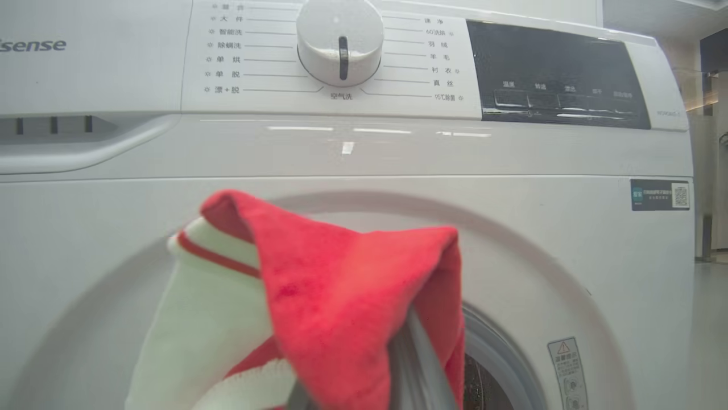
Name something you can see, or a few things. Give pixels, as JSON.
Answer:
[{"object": "clothes", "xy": [341, 285]}]

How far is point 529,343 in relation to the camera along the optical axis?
20.7 cm
